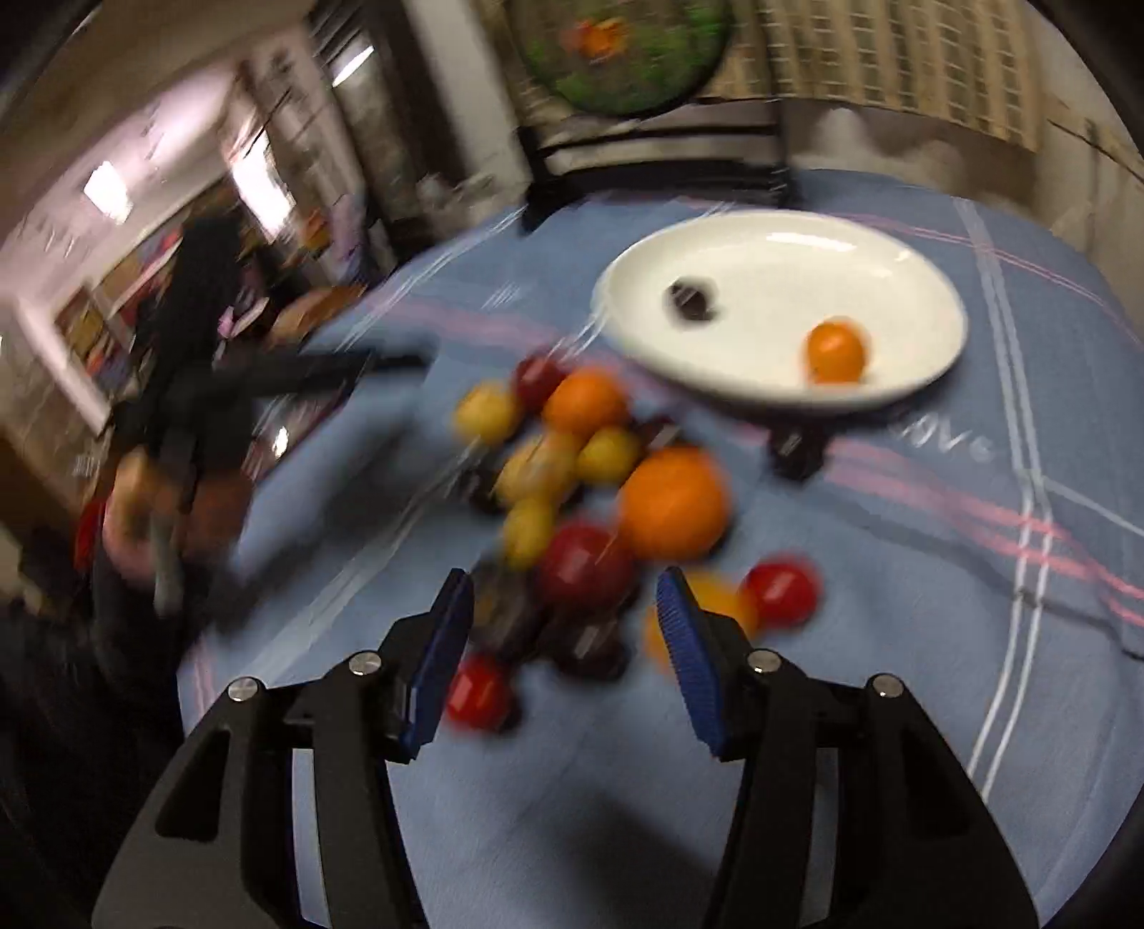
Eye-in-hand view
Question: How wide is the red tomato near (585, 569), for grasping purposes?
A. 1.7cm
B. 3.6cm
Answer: B. 3.6cm

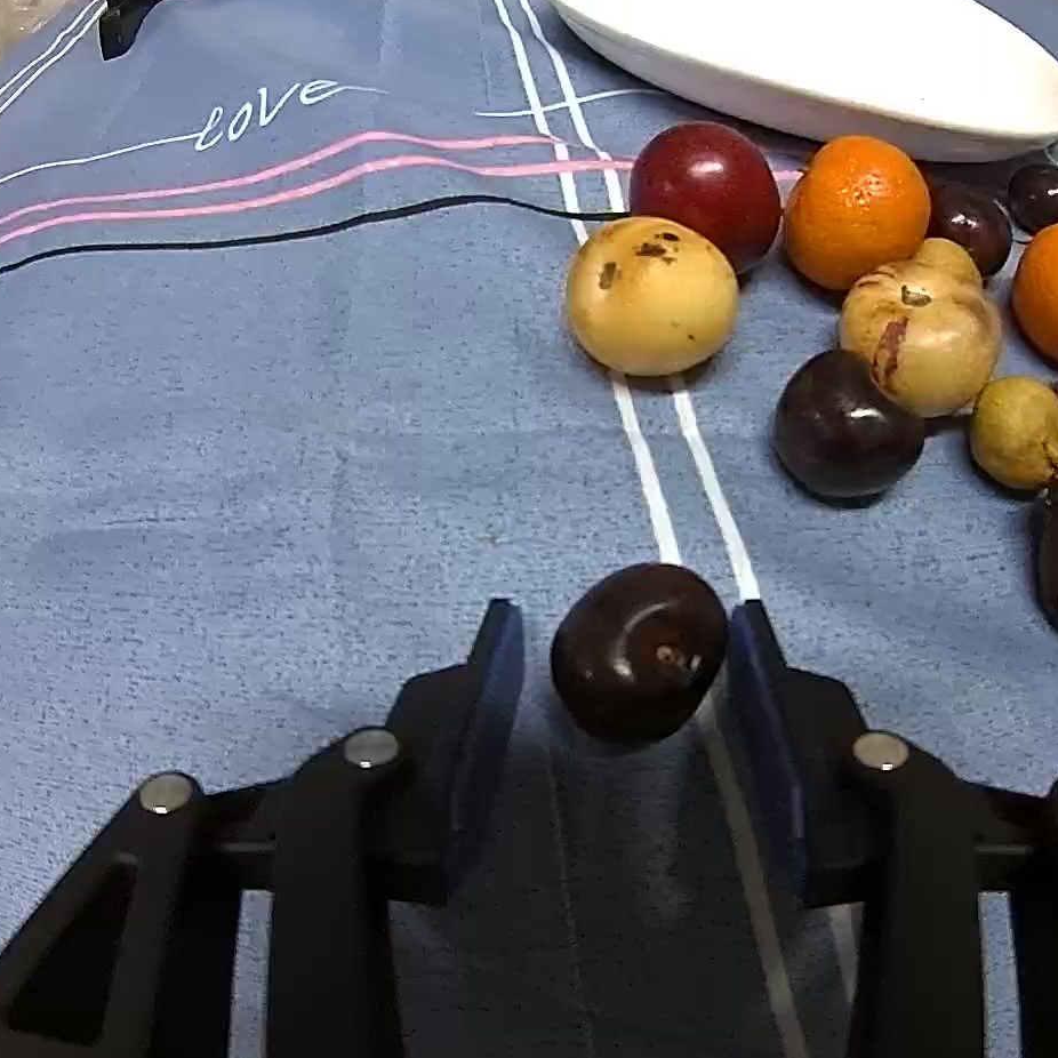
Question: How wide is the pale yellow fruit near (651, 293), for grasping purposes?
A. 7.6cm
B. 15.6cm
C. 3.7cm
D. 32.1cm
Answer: C. 3.7cm

